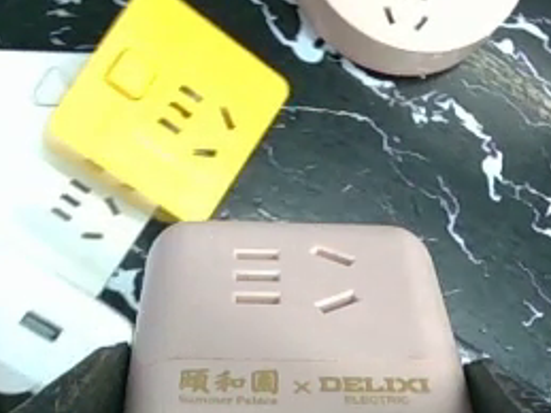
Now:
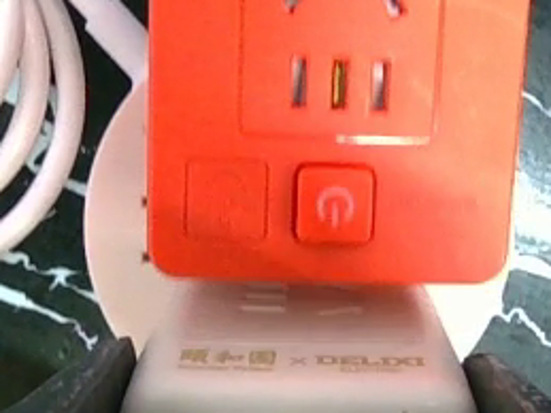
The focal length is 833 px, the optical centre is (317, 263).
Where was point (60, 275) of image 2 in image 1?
out of view
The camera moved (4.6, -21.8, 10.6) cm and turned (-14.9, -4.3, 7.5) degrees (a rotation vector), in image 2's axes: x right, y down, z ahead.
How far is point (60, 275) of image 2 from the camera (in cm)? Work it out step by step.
Same point in image 1: out of view, so can't triangulate
Estimated depth ≈ 21.8 cm
